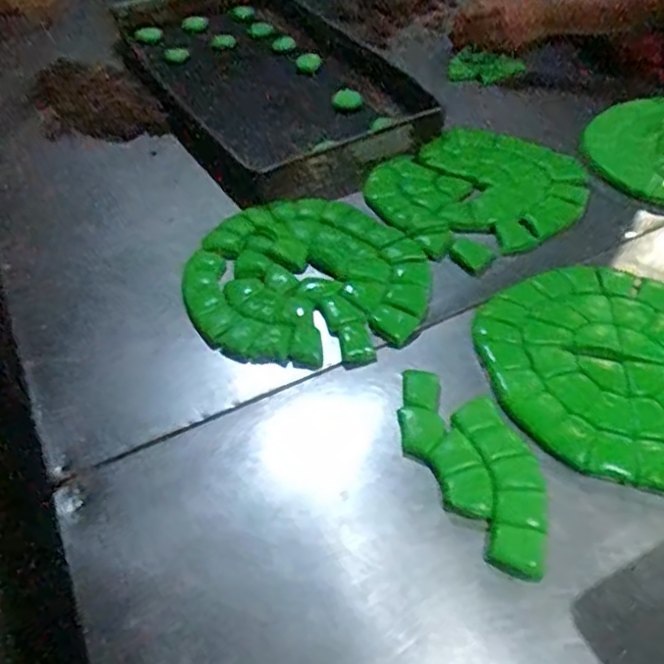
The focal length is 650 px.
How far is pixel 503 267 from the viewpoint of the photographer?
2.930ft

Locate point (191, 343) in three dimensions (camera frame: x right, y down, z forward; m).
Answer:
(-0.178, 0.014, 0.821)

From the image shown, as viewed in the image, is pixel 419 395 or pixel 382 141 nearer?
pixel 419 395

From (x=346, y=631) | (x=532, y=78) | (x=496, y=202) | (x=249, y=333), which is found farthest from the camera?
(x=532, y=78)

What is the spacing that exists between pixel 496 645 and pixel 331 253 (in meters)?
0.522

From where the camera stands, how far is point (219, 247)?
3.024 ft

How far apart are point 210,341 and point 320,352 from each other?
14.0cm

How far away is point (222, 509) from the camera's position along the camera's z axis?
66.5 centimetres

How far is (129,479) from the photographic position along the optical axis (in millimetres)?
701

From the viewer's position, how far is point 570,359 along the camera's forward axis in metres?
0.759

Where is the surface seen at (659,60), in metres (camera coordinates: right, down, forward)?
(0.659, -0.547, 1.309)

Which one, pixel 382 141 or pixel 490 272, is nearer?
pixel 490 272

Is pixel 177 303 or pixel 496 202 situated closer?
pixel 177 303

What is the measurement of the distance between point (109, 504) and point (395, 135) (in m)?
0.722

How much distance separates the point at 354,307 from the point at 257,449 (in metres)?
0.233

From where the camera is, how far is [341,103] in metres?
1.188

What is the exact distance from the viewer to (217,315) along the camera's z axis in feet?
2.755

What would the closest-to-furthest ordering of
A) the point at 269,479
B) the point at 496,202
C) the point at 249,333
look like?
the point at 269,479
the point at 249,333
the point at 496,202

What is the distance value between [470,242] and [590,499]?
406 millimetres

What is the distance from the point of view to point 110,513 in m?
0.675

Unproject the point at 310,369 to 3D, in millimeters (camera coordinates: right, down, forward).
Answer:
(-26, 46, 789)

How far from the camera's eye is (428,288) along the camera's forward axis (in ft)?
2.848

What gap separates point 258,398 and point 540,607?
0.373 meters
